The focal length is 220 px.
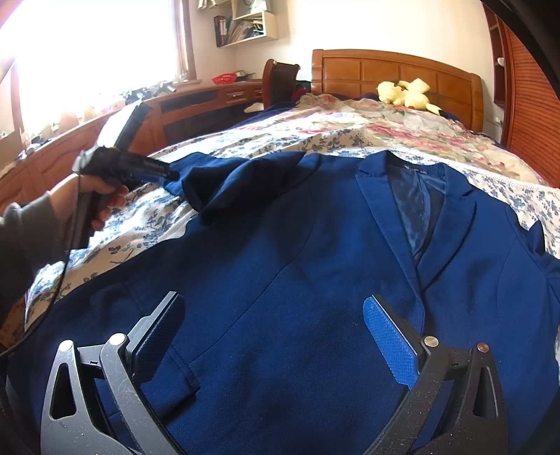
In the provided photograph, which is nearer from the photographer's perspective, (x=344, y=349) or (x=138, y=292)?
(x=344, y=349)

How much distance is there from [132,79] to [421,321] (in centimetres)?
192.4

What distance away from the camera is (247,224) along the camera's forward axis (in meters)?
0.23

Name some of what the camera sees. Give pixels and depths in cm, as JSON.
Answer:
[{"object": "blue-and-white floral cotton cover", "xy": [147, 217], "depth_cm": 29.2}]

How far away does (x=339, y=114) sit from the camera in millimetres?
973

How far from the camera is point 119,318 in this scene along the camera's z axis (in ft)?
0.43

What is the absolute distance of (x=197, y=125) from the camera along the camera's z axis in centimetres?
131.7

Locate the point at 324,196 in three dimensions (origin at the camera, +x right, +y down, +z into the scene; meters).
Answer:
(0.068, -0.048, 0.281)

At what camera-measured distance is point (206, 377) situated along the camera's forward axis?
0.10 meters

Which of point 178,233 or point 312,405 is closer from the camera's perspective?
point 312,405

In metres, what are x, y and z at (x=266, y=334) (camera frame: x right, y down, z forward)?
(-0.005, 0.065, 0.127)

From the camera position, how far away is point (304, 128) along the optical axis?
27.31 inches

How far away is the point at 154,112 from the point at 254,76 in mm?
1298

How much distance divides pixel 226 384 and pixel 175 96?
4.563 ft

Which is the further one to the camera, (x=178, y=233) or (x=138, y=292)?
(x=178, y=233)

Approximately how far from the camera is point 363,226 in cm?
22.4

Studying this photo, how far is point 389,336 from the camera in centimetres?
7.6

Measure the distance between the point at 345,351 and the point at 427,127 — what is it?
128.1 cm
